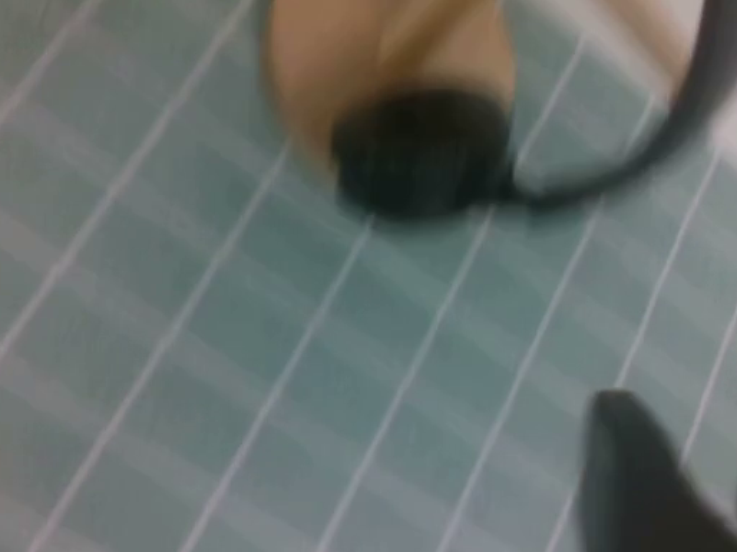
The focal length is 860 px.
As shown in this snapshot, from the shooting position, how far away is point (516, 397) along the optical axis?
1.575ft

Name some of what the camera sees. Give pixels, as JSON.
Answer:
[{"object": "headband", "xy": [724, 69]}, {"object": "ear cup", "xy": [423, 155]}]

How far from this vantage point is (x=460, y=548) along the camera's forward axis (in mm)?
47

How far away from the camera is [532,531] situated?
1.87 inches

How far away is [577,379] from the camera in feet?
1.640
